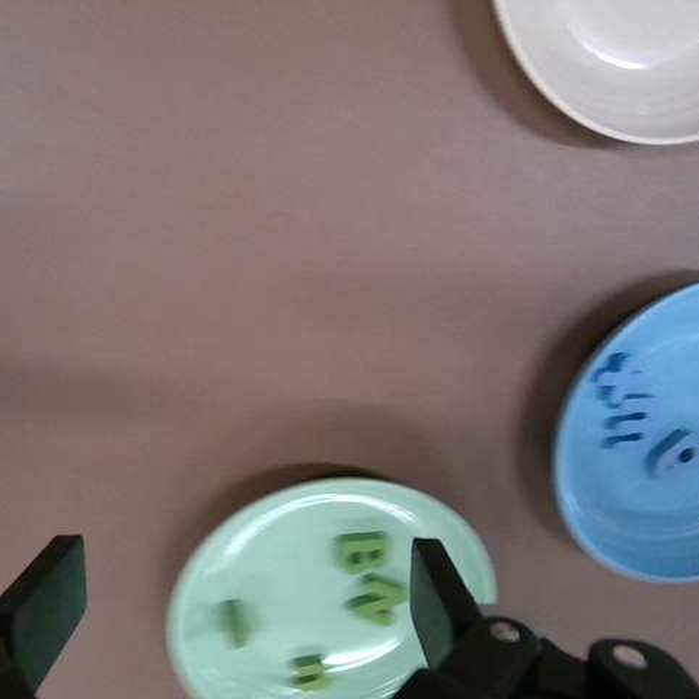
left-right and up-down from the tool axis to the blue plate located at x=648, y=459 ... Right 24.3 cm, down 2.1 cm
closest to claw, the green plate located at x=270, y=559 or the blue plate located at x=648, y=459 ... The green plate
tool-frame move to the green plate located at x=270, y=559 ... Right 0.2 cm, down 8.2 cm, forward 18.2 cm
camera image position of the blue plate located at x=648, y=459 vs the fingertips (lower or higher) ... Higher
